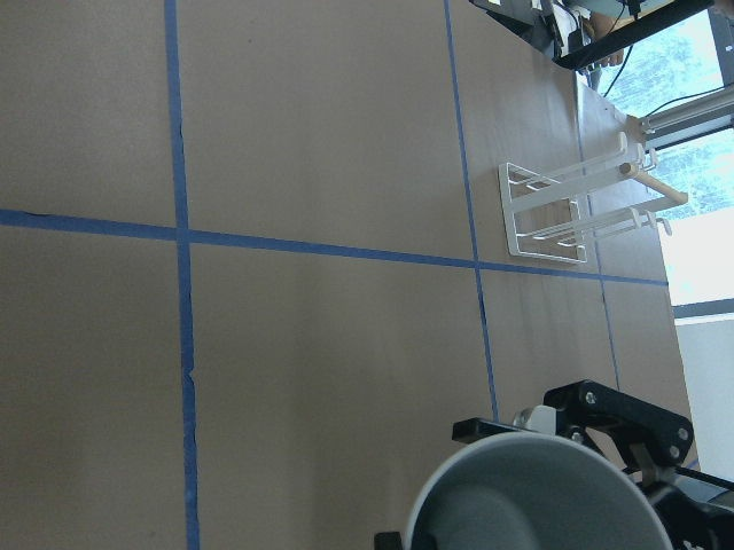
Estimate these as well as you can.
State how much farther from the camera the spot at pixel 571,249 is than the spot at pixel 301,246. I need it in meters.
about 0.418m
is the spot at pixel 498,316 closer than 0.3m to the camera
no
Distance of the spot at pixel 571,249 relative to the spot at pixel 528,454? I need it in meters.
about 0.731m
What is the true 3D distance from the spot at pixel 301,246 to the spot at pixel 232,292? I need it in meters.
about 0.084m
Looking at this photo, is the spot at pixel 320,413 or the spot at pixel 106,207 farther from where the picture was taken?
the spot at pixel 320,413
Determine the distance from the spot at pixel 498,316 to the spot at pixel 106,207. I need it in meters.
about 0.490m
Is the spot at pixel 232,292 nearer than 0.18m to the camera or not?
no
